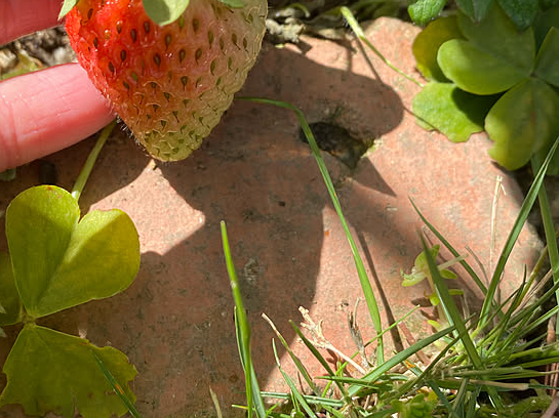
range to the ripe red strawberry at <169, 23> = 15.5 centimeters.
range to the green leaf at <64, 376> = 16.1 centimeters.
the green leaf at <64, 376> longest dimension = 1.8 centimeters.
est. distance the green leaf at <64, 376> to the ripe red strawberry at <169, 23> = 5.3 centimeters.
